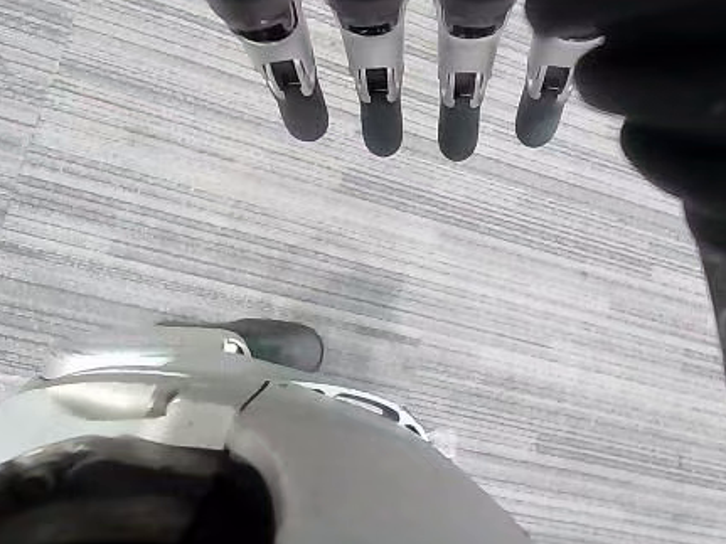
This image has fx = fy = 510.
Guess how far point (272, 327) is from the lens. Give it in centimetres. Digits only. 55.2
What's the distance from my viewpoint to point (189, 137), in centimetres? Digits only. 55.6
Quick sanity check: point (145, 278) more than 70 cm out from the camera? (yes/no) No.
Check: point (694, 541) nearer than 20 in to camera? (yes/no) No.
